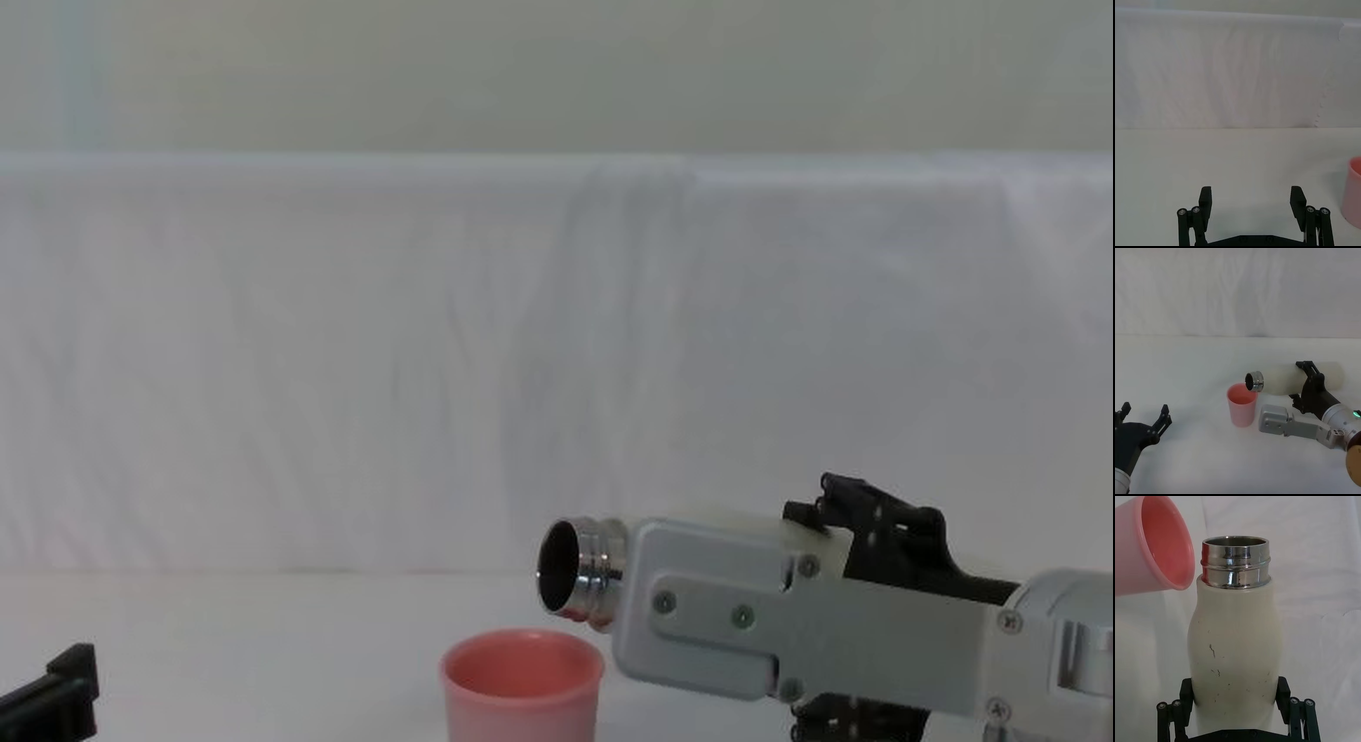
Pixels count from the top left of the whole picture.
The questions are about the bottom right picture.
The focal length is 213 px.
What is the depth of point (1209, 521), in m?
0.481
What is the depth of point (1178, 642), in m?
0.290
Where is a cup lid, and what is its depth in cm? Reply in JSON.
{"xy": [1122, 554], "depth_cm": 12.1}
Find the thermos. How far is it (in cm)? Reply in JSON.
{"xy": [1235, 656], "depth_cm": 12.2}
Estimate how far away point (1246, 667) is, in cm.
12.5
